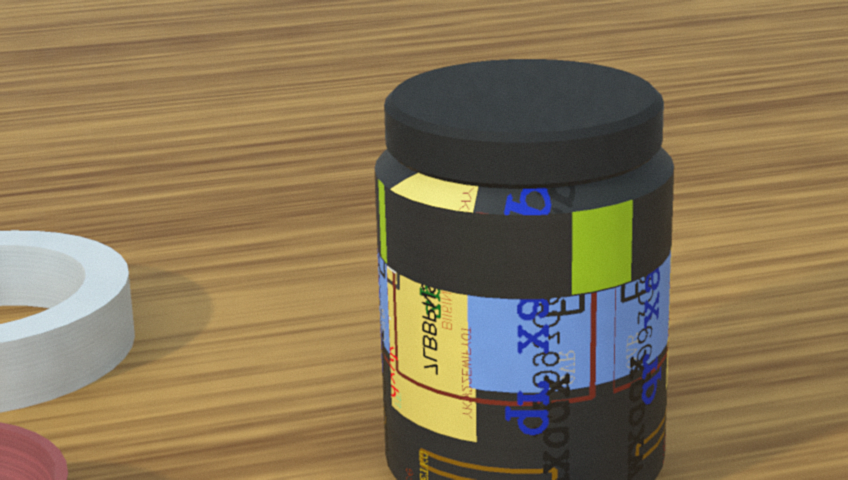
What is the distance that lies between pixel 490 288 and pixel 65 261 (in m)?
0.223

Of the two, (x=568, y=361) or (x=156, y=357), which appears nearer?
(x=568, y=361)

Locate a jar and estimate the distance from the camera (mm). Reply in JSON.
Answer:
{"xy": [524, 273], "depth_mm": 414}

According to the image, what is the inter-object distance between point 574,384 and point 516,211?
2.01 inches

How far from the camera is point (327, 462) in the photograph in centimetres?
48.6

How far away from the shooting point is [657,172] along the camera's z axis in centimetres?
42.9

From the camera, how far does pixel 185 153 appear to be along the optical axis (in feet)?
2.520

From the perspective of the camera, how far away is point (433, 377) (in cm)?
43.5

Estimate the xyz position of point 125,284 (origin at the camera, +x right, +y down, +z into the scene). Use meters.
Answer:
(-0.102, 0.015, 0.557)

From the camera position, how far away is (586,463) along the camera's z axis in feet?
1.432

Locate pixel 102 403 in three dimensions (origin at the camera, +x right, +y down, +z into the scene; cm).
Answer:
(-10.4, 5.3, 52.6)

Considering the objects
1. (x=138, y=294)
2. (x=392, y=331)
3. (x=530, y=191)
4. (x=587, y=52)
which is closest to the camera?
(x=530, y=191)

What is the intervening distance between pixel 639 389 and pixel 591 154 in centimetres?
7.1

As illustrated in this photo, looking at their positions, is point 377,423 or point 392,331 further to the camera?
point 377,423

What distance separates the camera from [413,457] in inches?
17.74

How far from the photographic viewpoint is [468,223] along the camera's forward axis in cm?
41.2

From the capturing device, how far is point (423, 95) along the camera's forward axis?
43.9 cm
